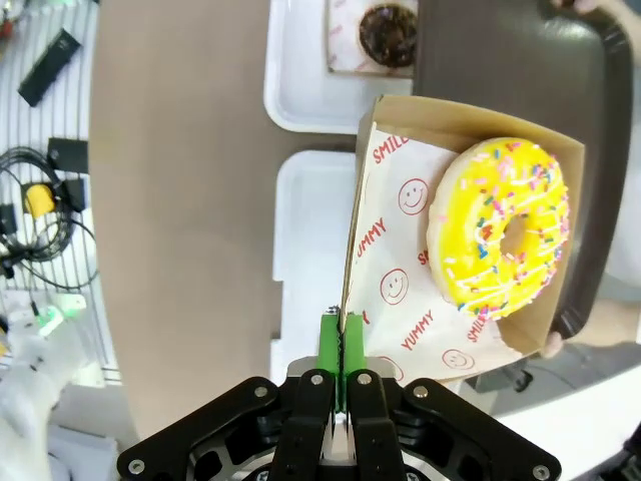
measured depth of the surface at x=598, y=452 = 102.6 cm
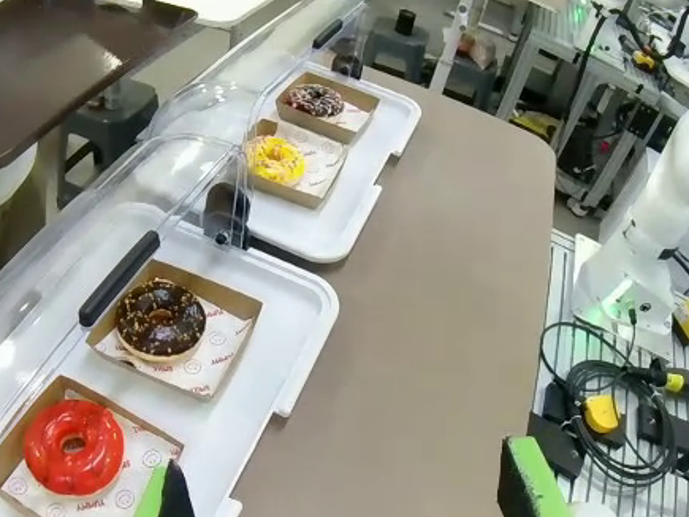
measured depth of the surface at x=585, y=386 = 86.0 cm
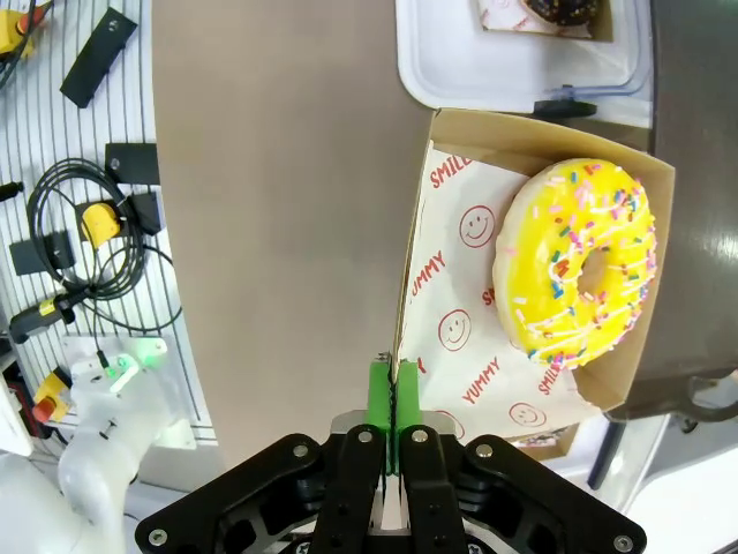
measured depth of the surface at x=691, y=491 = 65.0 cm
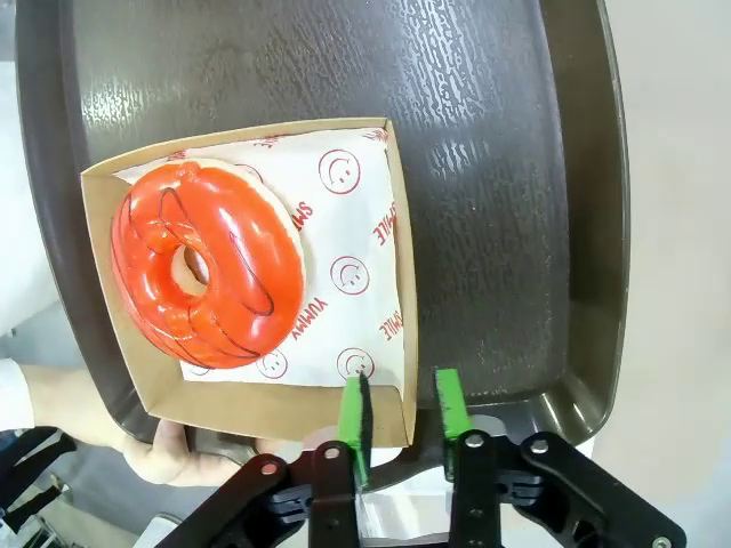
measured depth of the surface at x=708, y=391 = 38.8 cm
